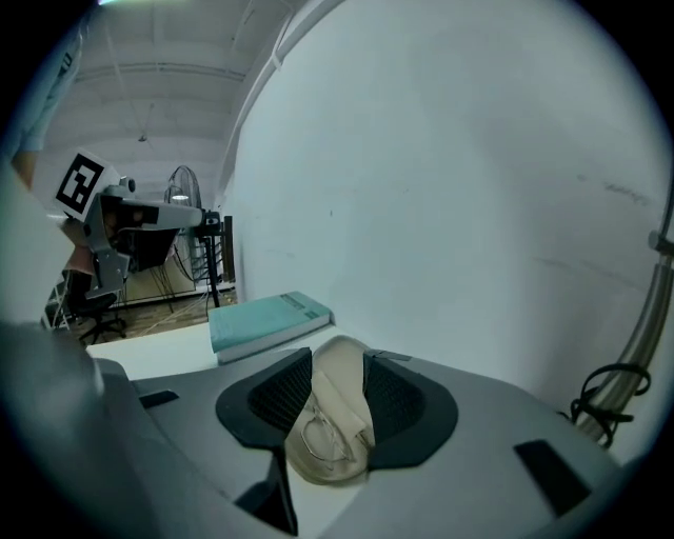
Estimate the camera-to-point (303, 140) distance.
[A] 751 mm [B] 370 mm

[B]

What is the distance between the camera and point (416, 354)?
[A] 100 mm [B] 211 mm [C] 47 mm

[B]

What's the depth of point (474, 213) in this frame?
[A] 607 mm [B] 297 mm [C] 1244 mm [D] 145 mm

[D]

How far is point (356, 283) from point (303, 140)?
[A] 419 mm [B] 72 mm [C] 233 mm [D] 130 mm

[A]

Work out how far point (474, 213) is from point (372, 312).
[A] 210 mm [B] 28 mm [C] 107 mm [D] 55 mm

[A]

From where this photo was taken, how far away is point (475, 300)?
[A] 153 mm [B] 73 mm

[A]

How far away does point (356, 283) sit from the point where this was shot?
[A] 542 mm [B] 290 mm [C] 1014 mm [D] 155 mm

[B]

